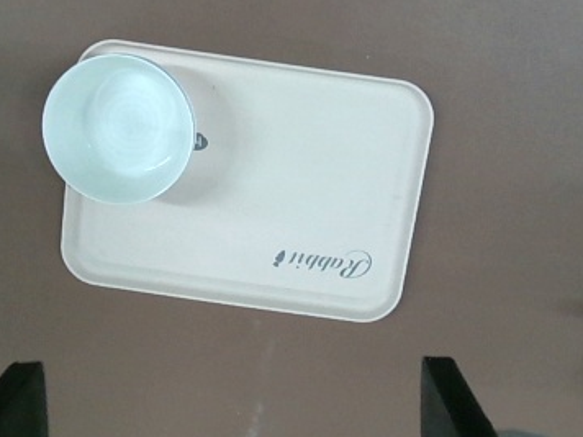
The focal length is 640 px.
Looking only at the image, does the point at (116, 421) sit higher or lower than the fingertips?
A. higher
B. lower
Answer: B.
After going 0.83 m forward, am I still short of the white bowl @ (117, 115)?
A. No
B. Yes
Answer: A.
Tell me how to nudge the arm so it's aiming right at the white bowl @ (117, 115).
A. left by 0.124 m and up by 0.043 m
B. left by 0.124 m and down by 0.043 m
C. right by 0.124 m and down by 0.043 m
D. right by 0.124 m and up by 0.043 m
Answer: A.
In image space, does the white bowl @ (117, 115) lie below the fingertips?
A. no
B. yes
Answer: A.
